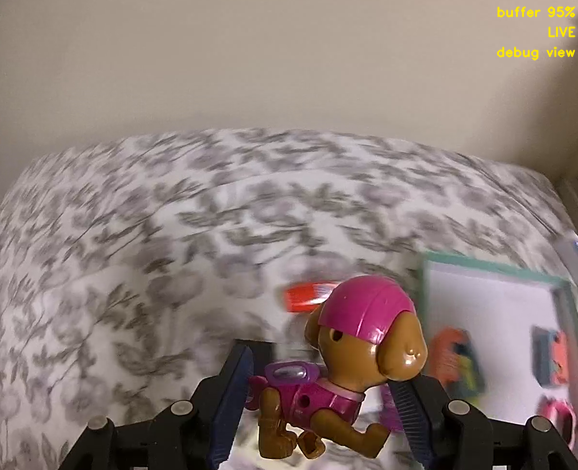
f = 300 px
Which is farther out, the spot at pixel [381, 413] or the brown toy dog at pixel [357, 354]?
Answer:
spot at pixel [381, 413]
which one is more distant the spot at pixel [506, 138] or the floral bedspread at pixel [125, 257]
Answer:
spot at pixel [506, 138]
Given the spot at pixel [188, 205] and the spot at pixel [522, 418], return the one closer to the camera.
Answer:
spot at pixel [522, 418]
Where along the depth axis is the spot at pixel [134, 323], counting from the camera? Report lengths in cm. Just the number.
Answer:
27.9
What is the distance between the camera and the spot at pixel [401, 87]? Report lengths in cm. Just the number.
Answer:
43.1
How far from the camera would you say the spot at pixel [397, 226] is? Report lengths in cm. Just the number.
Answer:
35.3
